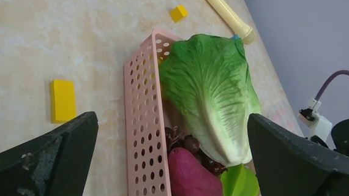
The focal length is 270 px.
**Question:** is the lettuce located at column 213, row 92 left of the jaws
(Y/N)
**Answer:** N

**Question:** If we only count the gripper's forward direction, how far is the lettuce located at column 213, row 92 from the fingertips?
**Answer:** 0.122 meters

